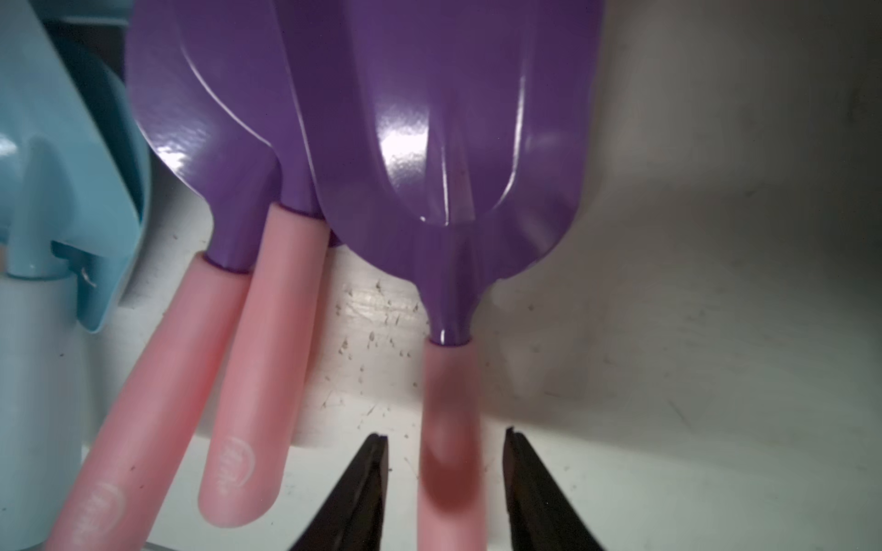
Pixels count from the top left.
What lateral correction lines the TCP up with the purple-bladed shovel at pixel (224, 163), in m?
Left 0.063 m

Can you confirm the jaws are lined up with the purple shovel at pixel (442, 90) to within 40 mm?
No

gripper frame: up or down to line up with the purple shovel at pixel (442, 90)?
Up

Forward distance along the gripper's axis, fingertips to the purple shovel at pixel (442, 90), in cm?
About 2.4 cm

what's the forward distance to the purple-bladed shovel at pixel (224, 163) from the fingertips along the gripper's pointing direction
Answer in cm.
About 2.8 cm

